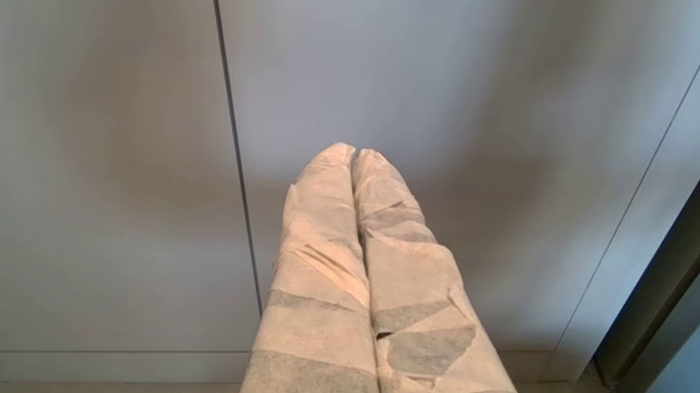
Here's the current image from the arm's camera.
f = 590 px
(1) depth of the spot at pixel (408, 130)
Solution: 62.2 cm.
(2) For the spot at pixel (94, 292) and the spot at pixel (111, 37), how much farther from the camera is the first?
Solution: 25.9 cm.
(3) Estimate the distance that separates the spot at pixel (482, 72) and the spot at pixel (408, 130).
Solution: 9.5 cm.
(4) What is the distance between the camera and the spot at pixel (85, 183)?
Solution: 63.4 cm.
(5) Looking at this photo, what's the depth of the spot at pixel (146, 208)?
Solution: 67.1 cm.
